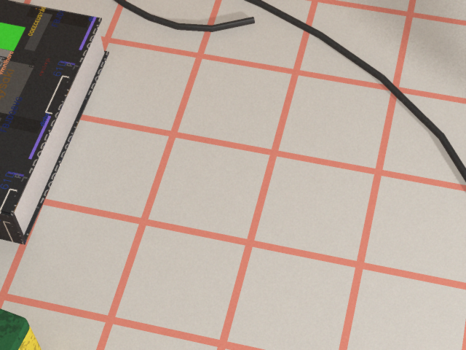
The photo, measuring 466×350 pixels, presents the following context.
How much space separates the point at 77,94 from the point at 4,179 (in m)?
0.07

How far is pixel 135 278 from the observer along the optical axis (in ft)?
1.46

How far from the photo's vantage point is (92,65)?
1.646 feet

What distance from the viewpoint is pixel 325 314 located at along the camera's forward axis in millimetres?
433

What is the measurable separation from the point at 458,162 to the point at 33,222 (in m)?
0.20

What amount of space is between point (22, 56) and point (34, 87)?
0.02 meters

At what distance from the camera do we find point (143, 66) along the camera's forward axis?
1.680ft

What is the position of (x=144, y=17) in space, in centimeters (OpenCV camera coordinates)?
(-4.7, -8.4, 52.8)

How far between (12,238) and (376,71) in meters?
0.20

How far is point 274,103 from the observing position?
496 millimetres

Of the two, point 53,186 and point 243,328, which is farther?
point 53,186

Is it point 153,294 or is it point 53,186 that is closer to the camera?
point 153,294

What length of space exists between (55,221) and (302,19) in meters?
0.17

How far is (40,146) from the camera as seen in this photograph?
1.489ft

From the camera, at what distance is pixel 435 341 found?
0.42m

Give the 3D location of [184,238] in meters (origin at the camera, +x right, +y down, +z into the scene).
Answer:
(-0.022, 0.029, 0.456)

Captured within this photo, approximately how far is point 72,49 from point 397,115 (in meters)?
0.16

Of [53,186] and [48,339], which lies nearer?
[48,339]

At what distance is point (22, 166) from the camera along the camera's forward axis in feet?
1.47

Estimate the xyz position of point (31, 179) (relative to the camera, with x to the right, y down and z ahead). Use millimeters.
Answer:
(-92, 2, 454)

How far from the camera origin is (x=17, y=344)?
39.8 cm
